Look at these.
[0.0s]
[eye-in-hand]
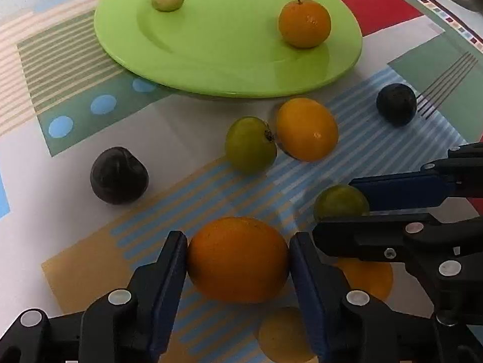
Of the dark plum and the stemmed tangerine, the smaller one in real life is the dark plum.
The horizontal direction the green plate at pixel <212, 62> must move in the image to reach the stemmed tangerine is right.
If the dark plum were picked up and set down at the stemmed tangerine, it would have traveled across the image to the right.
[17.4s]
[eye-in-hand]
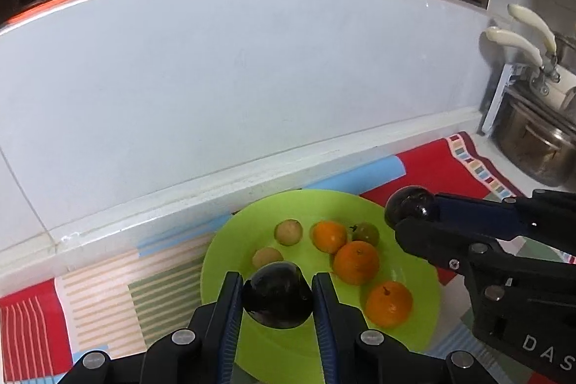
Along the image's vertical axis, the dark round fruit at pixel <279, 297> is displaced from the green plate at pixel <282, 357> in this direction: up.
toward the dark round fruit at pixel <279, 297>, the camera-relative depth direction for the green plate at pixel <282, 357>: closer
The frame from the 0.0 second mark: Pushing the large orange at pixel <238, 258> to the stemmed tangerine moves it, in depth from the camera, farther
